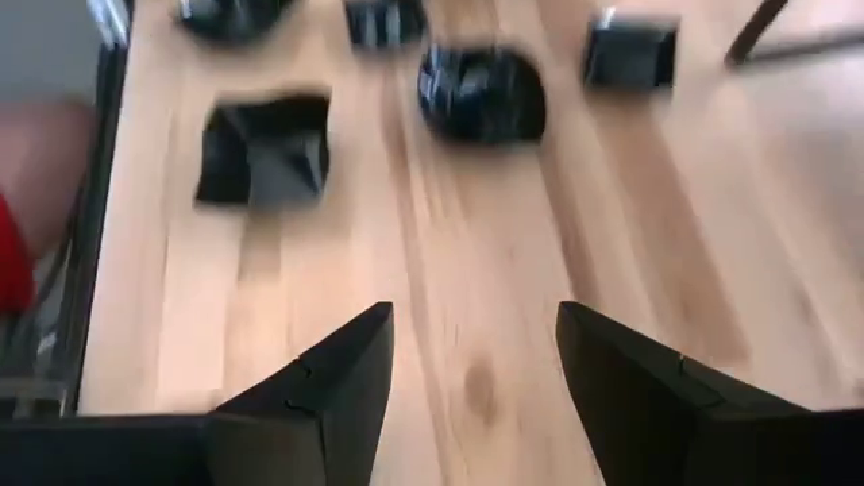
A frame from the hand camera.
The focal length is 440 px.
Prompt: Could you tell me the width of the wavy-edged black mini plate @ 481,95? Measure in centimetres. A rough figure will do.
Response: 9 centimetres.

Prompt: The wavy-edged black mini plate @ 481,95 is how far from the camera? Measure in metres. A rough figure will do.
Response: 0.29 metres.

